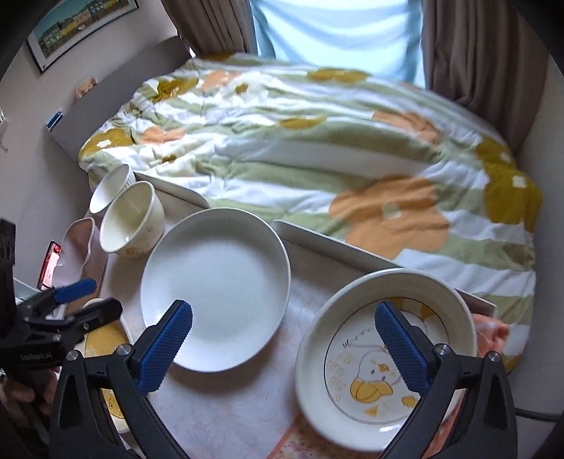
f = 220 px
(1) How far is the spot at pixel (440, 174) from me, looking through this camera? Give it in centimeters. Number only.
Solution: 39.9
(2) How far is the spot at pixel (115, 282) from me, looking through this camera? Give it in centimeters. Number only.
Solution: 25.8
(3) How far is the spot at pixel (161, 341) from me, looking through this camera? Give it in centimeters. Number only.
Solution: 7.3
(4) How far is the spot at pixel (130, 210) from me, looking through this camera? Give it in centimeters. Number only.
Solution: 27.8
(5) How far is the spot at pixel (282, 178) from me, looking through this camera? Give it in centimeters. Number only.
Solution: 51.3
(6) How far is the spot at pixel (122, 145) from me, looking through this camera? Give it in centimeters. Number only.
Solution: 68.4
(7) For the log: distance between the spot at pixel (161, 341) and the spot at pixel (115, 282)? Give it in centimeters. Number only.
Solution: 28.1
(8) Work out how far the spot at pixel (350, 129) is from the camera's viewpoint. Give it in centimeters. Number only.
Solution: 43.5
